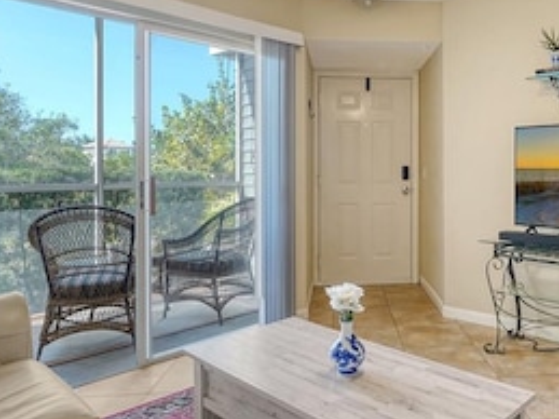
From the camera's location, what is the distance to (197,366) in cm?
194

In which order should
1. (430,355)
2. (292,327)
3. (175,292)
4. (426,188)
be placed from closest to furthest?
(292,327) → (430,355) → (175,292) → (426,188)

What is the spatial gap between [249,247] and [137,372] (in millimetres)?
1037

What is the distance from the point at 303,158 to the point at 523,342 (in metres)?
2.09

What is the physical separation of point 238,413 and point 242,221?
1971 millimetres

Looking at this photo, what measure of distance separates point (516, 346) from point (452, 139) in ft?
5.12

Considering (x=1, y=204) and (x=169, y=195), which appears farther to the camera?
(x=1, y=204)

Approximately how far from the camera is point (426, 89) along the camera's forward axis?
4.18 m

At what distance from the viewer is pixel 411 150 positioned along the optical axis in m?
4.56

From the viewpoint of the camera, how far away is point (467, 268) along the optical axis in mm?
3458

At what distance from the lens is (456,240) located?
3.54 meters

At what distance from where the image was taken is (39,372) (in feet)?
6.38

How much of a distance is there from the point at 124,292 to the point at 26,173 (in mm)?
1373

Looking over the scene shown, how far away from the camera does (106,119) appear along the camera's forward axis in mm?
4259

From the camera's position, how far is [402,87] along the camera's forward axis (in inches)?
177

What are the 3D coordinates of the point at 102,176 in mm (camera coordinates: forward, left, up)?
(4280, 1309, 299)

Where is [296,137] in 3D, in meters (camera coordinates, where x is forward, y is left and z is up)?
(3.74, -0.19, 0.57)

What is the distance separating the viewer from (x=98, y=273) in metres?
3.41

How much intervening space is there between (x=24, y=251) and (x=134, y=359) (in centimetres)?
139

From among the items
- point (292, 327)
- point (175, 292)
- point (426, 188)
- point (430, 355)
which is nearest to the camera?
point (292, 327)

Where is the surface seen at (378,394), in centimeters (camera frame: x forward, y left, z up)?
(150, -33, -56)

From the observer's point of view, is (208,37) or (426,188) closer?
(208,37)

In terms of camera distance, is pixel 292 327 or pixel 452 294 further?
pixel 452 294
